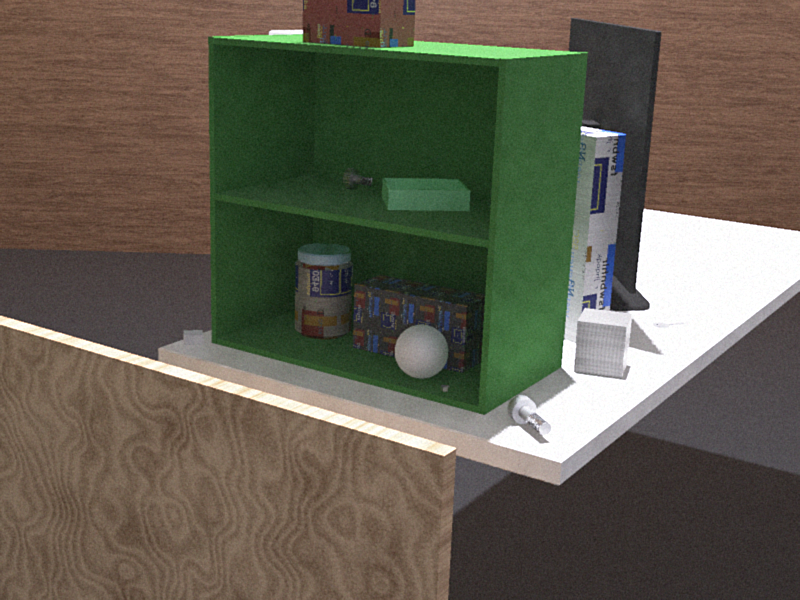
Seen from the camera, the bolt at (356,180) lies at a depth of 1.49 m.
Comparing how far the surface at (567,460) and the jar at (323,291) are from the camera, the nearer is the surface at (567,460).
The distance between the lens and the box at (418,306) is 1.41 m.
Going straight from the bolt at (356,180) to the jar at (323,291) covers 0.16 m.
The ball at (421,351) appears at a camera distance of 1.33 m.
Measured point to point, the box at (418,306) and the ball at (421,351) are 0.09 m apart.
